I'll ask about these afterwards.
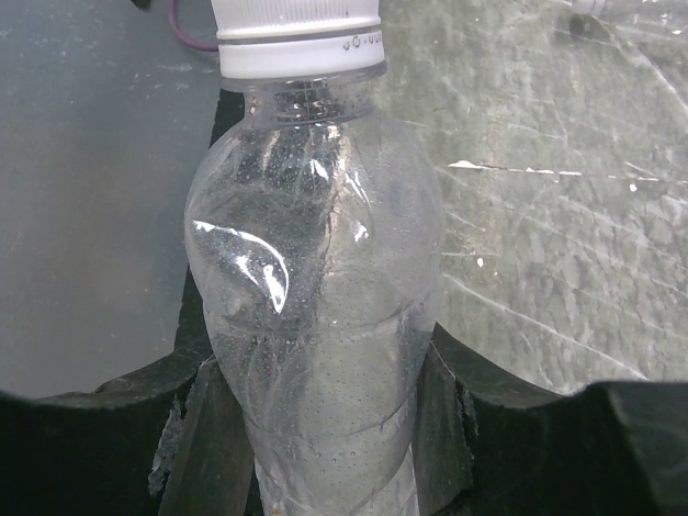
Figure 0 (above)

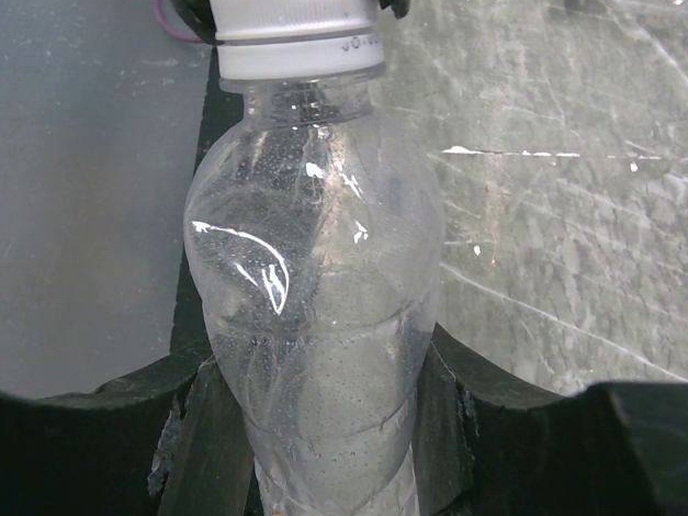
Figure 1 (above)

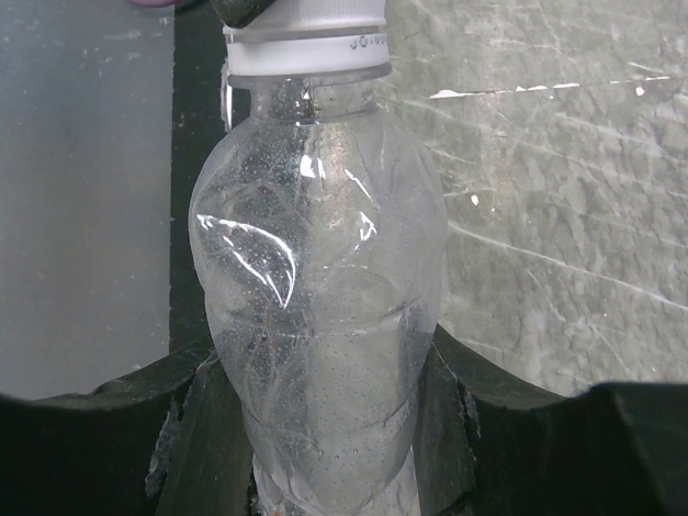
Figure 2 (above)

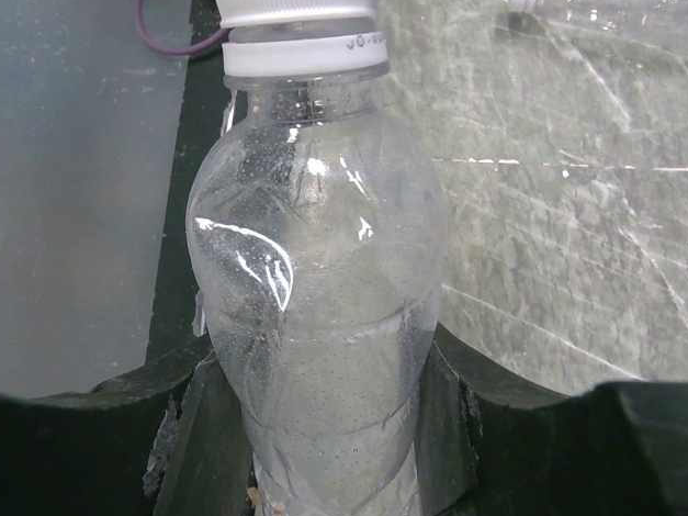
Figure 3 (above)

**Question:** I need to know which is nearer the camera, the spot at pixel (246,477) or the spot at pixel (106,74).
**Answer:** spot at pixel (246,477)

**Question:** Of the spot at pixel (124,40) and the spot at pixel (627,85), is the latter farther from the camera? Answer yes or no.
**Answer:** No

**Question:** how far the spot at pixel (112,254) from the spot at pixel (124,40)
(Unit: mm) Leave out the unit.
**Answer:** 233

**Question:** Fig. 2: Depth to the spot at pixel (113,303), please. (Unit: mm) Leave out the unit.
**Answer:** 374

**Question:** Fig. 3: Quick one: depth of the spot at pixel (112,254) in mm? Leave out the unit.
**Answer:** 421

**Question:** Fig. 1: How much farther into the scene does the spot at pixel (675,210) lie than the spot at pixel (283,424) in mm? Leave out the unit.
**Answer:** 246

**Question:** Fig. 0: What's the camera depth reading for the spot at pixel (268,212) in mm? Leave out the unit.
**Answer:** 77

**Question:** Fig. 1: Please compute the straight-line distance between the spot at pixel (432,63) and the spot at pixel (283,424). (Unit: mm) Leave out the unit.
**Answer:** 374

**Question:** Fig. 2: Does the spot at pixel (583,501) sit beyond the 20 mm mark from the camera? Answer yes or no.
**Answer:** Yes

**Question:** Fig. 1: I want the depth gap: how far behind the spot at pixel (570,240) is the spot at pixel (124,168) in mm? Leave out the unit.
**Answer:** 68

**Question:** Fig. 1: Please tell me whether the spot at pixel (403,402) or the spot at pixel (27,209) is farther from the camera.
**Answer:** spot at pixel (27,209)

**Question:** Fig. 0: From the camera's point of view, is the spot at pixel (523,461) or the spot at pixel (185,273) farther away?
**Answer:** spot at pixel (185,273)

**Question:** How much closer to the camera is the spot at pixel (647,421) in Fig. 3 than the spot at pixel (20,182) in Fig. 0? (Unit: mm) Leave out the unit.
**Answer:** 394

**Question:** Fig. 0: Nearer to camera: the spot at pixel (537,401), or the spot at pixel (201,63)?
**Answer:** spot at pixel (537,401)

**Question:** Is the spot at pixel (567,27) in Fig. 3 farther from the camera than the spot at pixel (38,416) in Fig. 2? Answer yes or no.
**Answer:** Yes

